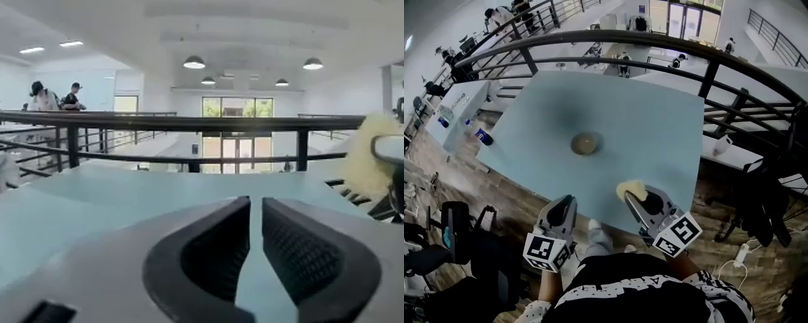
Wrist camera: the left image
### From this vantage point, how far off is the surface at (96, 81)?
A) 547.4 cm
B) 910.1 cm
A

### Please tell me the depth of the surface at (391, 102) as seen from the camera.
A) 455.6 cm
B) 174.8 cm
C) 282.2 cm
C

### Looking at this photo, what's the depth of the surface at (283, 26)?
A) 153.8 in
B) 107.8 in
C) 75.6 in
A

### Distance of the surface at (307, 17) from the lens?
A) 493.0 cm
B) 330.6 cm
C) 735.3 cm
B

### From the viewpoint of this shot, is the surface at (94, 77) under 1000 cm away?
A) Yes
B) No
A

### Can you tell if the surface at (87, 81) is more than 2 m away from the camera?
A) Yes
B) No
A

